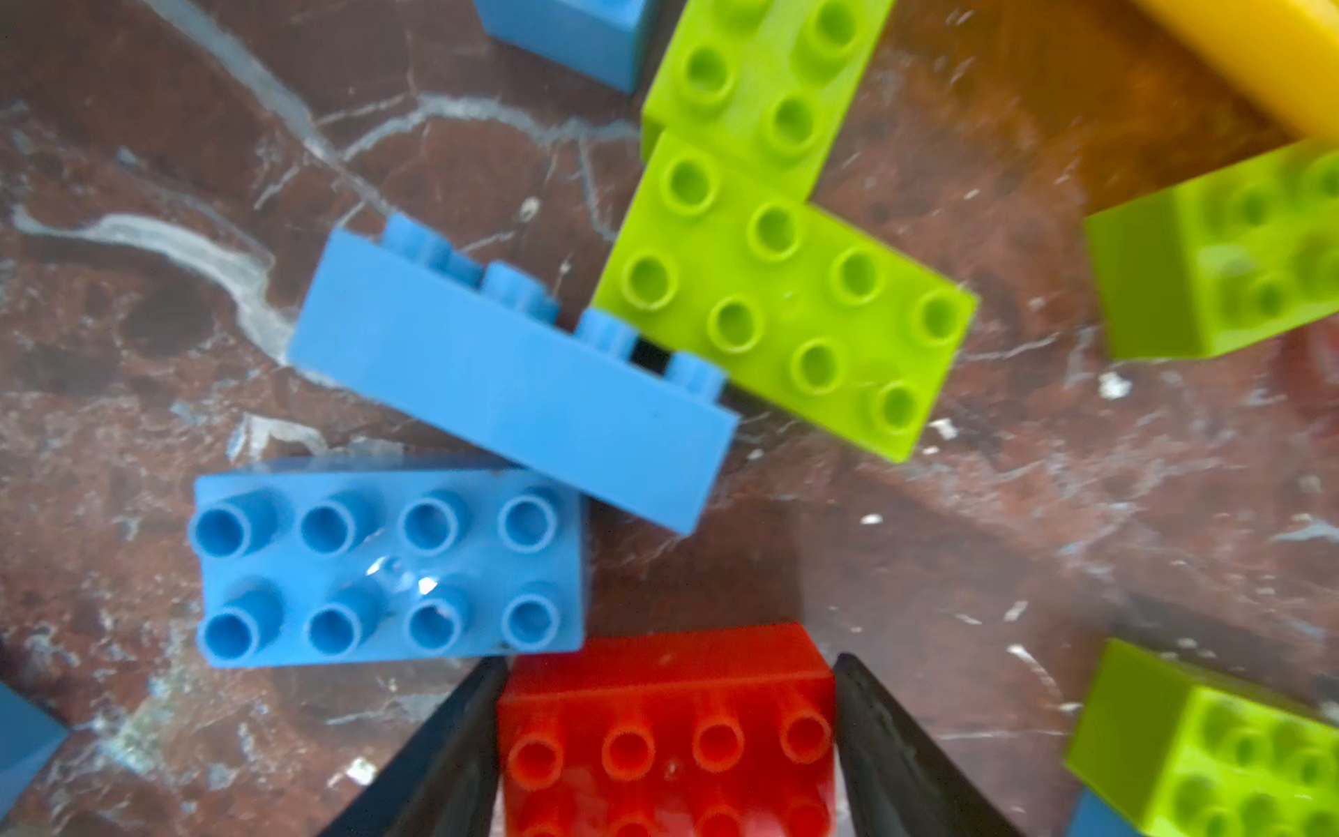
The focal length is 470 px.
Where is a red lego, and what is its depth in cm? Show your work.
Pixel: (667, 734)
Edges: (498, 730), (832, 730)
Size in pixels = 832 - 498 = 334 px
True size: about 5.9 cm
Depth = focal length * true size / size in pixels = 470 * 5.9 / 334 = 8.3 cm
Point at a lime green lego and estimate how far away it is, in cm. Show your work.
Pixel: (741, 277)
Edges: (626, 219), (943, 380)
Size in pixels = sqrt((943 - 626)^2 + (380 - 219)^2) = 356 px
True size: about 6.3 cm
Depth = focal length * true size / size in pixels = 470 * 6.3 / 356 = 8.3 cm
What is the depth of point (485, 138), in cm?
9.6
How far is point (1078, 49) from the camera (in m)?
0.103
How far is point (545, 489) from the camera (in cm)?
8.2
